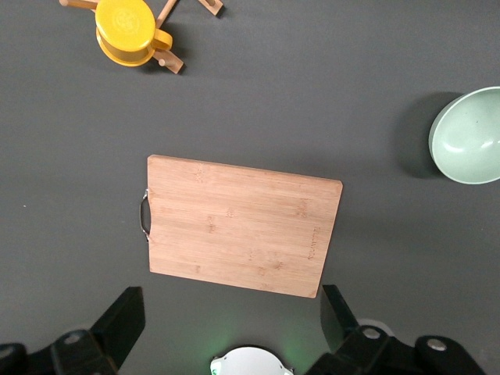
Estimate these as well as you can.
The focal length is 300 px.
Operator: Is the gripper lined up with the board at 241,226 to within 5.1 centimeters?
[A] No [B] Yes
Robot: B
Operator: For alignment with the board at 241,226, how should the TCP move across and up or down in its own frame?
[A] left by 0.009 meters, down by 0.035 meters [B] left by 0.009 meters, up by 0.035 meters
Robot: A
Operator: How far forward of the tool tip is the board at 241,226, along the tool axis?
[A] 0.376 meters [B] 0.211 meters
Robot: A
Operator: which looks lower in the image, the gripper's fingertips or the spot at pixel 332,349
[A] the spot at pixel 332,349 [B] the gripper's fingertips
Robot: A
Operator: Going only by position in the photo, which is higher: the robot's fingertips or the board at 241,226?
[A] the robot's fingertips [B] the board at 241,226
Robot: B
